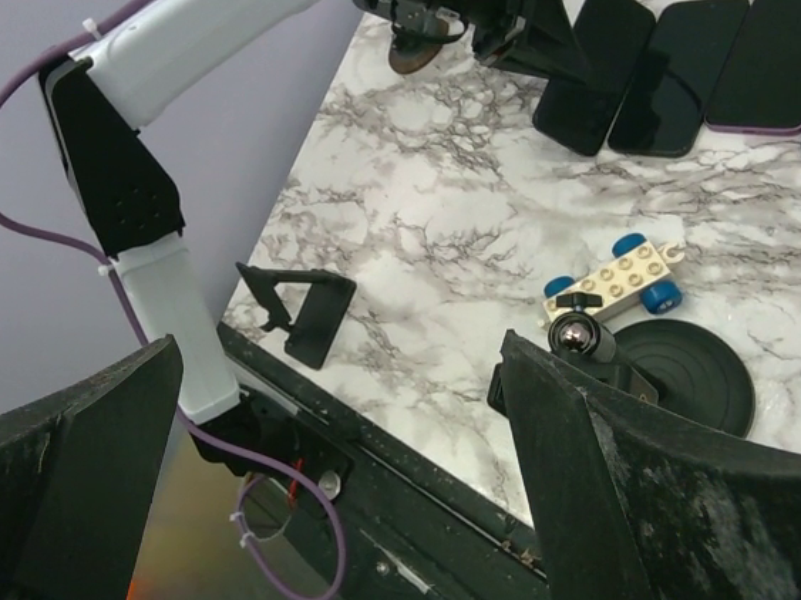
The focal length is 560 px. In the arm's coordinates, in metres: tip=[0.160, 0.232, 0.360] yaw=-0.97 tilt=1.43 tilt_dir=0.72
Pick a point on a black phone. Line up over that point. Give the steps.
Black phone: pixel (764, 90)
Going straight down, the gripper lands at: (684, 491)
Offset right in the picture ≈ 0.137 m
Offset up in the picture ≈ 0.274 m
Picture right, in the arm's axes = (cos(yaw), sin(yaw)) = (cos(-0.97), sin(-0.97)) = (0.565, -0.825)
Picture up, in the arm's axes = (-sin(yaw), cos(yaw)) = (0.825, 0.565)
Move = offset right × picture right + offset up × picture up = 0.137 × (0.565, -0.825) + 0.274 × (0.825, 0.565) = (0.303, 0.042) m
Target = tip + move = (0.160, 0.232) + (0.303, 0.042) = (0.463, 0.274) m
Distance to move = √(0.303² + 0.042²) = 0.306 m
Already lined up (within 0.02 m)? 0.306 ≥ 0.02, so no
